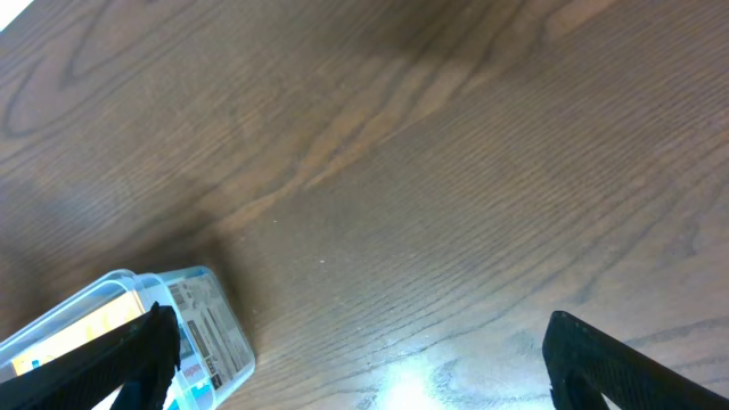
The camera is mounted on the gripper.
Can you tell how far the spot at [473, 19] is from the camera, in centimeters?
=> 28.4 centimeters
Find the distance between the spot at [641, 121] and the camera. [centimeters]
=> 25.6 centimeters
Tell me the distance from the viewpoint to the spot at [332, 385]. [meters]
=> 0.320 meters
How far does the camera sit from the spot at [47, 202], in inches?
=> 15.8 inches
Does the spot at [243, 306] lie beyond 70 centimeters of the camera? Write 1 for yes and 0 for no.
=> 0
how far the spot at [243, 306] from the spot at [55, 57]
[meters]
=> 0.340 meters
